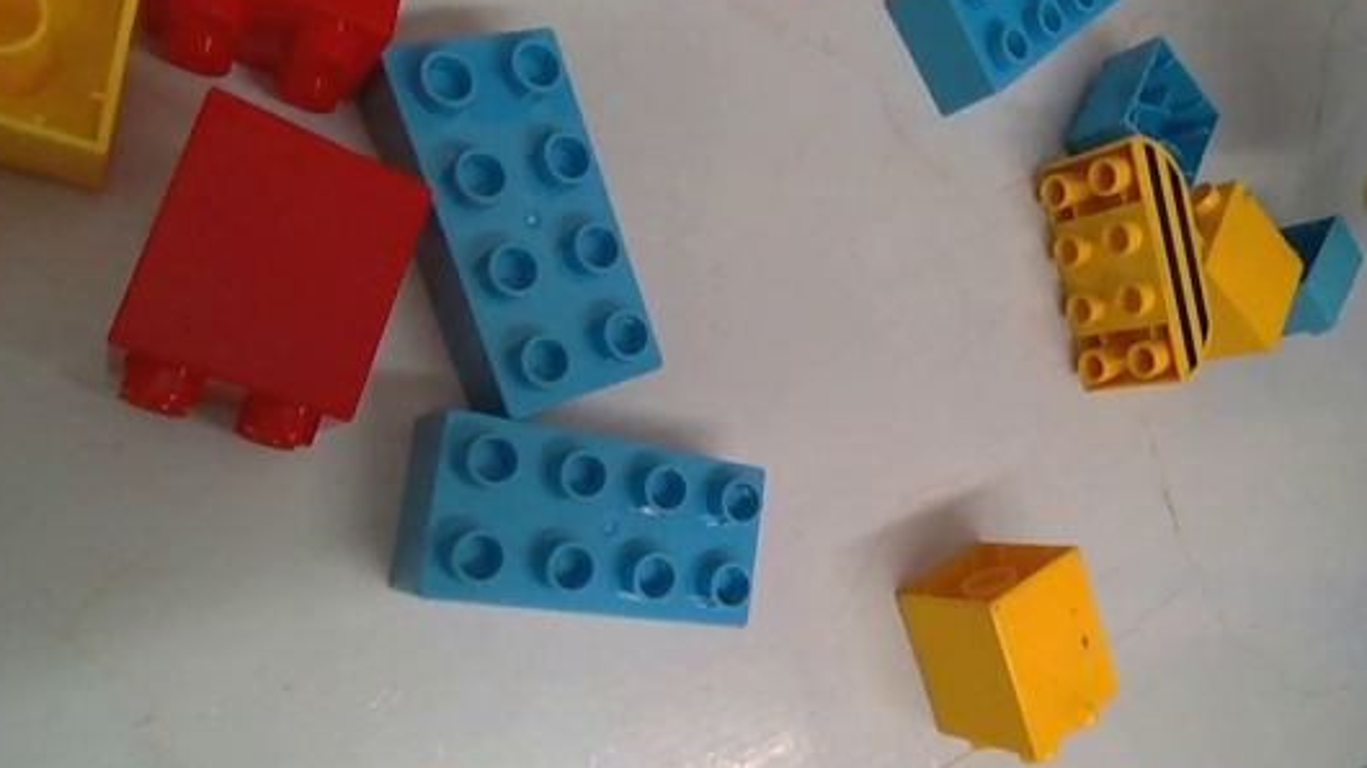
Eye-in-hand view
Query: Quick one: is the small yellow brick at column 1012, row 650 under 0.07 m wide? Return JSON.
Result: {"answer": true}
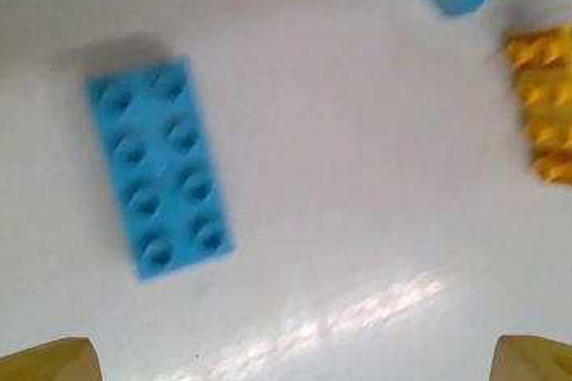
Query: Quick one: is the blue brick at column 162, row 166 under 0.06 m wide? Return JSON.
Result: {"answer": true}
